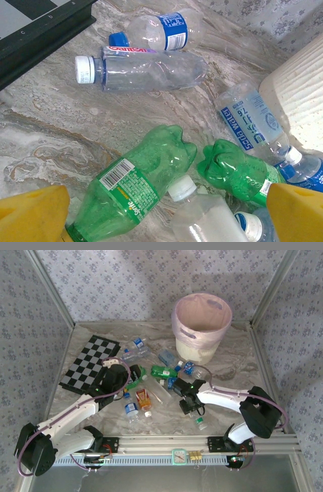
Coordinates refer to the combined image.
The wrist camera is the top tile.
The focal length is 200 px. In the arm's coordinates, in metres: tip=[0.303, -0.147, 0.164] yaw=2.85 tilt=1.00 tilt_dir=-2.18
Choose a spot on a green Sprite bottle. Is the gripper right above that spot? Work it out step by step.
Green Sprite bottle: pixel (136, 186)
Spot straight below the gripper: (119, 207)
Offset right in the picture ≈ 0.013 m
Offset up in the picture ≈ 0.017 m
Picture right, in the arm's axes = (cos(yaw), sin(yaw)) = (cos(2.85), sin(2.85)) = (-0.958, 0.287)
Picture up, in the arm's axes = (-sin(yaw), cos(yaw)) = (-0.287, -0.958)
Move = offset right × picture right + offset up × picture up = 0.013 × (-0.958, 0.287) + 0.017 × (-0.287, -0.958) = (-0.017, -0.013) m
New position = tip + move = (0.303, -0.147) + (-0.017, -0.013) = (0.286, -0.160) m
Length of the move = √((-0.017)² + (-0.013)²) = 0.021 m
Lined up (within 0.02 m)? 0.021 ≥ 0.02, so no
